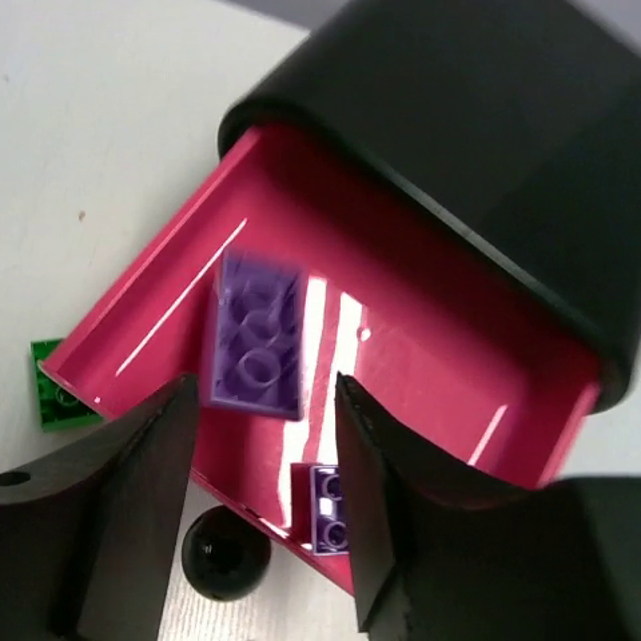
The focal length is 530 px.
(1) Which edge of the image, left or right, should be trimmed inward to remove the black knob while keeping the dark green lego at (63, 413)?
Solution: Right
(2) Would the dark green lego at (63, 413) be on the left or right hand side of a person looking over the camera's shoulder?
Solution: Left
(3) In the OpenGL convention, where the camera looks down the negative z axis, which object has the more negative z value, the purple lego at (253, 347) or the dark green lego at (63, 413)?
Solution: The dark green lego
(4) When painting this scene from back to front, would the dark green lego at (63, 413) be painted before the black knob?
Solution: Yes
